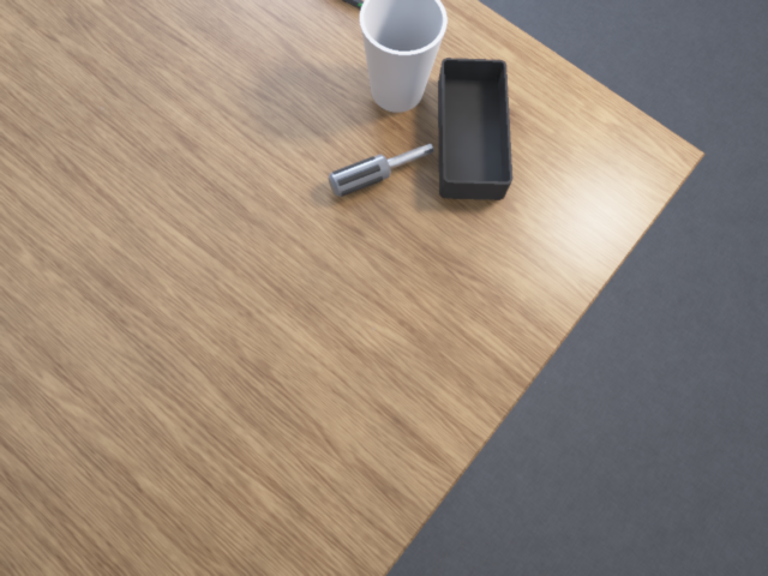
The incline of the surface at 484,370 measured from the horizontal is 0 degrees.
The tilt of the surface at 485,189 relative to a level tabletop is 88 degrees.
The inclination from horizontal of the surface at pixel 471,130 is 0 degrees.
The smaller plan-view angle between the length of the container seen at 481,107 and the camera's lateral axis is 89 degrees.
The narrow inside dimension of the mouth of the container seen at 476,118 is 2 inches.
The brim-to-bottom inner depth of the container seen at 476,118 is 1 inch.
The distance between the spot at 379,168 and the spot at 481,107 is 5 inches.
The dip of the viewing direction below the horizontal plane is 71 degrees.
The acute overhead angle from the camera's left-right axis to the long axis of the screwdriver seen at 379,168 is 24 degrees.
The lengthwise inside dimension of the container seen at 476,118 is 5 inches.
